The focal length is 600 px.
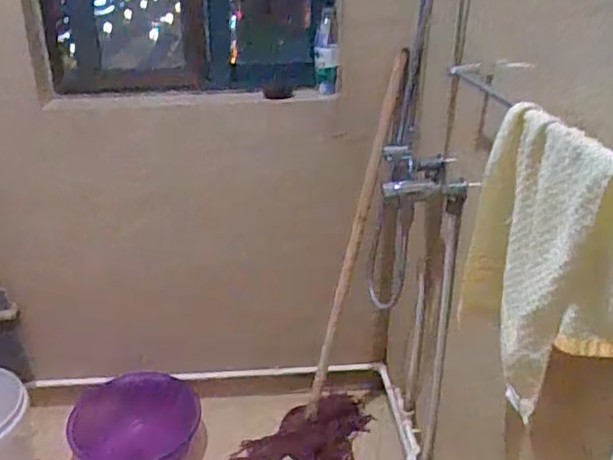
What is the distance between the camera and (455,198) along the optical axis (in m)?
1.233

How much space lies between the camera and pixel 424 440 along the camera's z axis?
1568 millimetres

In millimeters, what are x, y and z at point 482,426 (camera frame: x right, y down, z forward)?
(430, 482, 1499)

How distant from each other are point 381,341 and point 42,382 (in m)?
1.073

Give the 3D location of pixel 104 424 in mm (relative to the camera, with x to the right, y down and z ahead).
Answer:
(-619, 597, 1807)

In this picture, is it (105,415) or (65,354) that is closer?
(105,415)

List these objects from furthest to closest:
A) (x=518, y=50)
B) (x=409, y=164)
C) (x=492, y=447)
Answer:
(x=492, y=447), (x=409, y=164), (x=518, y=50)

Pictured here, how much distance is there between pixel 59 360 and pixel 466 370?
4.413ft

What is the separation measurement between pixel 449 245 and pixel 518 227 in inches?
22.23

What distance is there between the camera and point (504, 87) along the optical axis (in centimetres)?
106.2

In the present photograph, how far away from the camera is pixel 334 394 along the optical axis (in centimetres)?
202.8

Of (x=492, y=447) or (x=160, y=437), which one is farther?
(x=160, y=437)

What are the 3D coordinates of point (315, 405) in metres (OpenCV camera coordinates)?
(0.028, 0.556, 1.905)

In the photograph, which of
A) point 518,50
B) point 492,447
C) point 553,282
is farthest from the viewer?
point 492,447

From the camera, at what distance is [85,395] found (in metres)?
1.835

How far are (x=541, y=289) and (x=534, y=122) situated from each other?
20.0 centimetres

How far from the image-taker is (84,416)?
1.817m

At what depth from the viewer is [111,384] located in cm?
183.2

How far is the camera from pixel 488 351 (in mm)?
1454

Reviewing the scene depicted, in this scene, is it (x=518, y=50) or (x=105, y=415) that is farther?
(x=105, y=415)

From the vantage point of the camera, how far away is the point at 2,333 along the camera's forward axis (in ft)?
6.298

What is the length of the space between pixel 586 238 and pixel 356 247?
1048 mm

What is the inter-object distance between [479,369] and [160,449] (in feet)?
3.269
